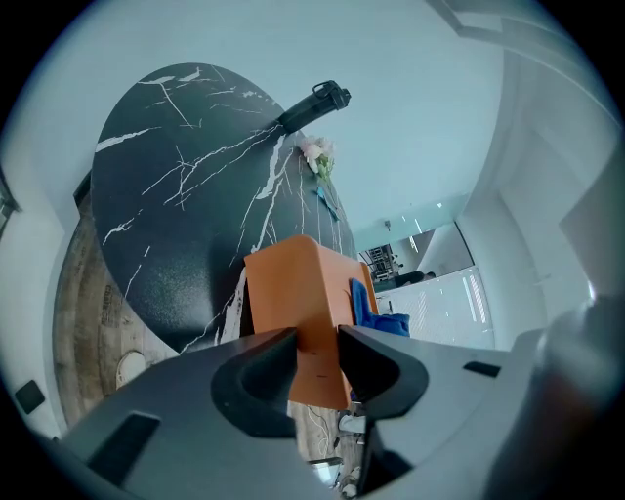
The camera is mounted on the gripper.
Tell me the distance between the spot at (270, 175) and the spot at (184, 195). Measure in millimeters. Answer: That's roughly 160 mm.
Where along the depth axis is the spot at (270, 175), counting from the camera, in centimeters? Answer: Maybe 23.0 cm.
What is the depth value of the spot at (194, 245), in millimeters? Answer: Maybe 102 mm.
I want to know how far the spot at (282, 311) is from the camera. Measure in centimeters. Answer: Estimated at 11.3 cm.
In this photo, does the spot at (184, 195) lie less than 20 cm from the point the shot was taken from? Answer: yes
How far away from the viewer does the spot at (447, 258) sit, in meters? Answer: 2.271 m.
